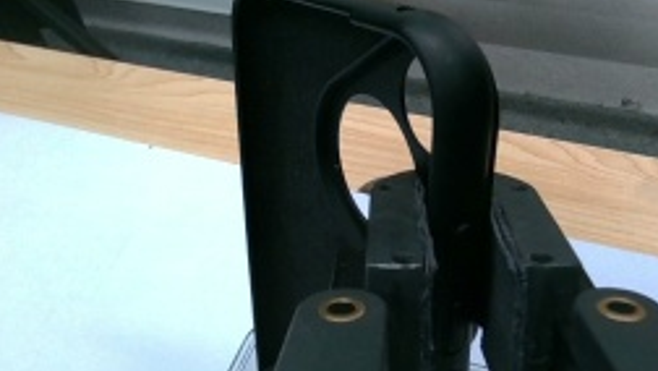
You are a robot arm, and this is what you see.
From the lens, the case near (364, 147) is about 36.5 centimeters away.
Measured point to point, the surface at (218, 139) and the surface at (74, 314) are 14.8 centimeters apart.
In this image, the depth of the surface at (481, 152) is roughly 8.5 centimeters.
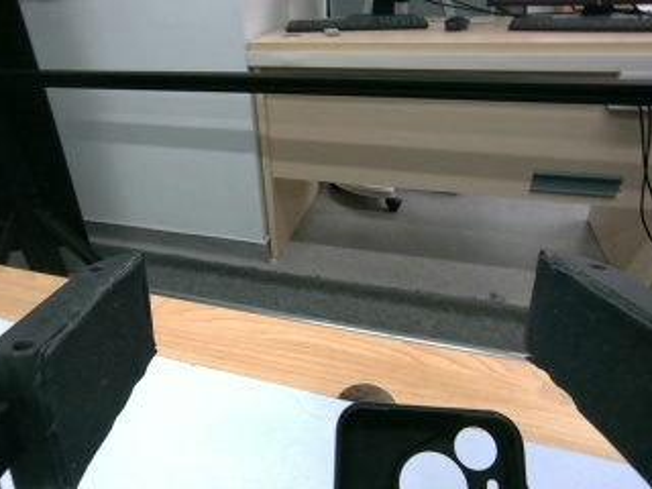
From the lens, the case near (369, 451) is about 20.0 centimeters away.
Measured point to point, the black frame bar near (379, 86) and the case near (369, 451) are 82.5 centimeters apart.
In this image, the depth of the black frame bar near (379, 86) is roughly 90.7 centimeters.
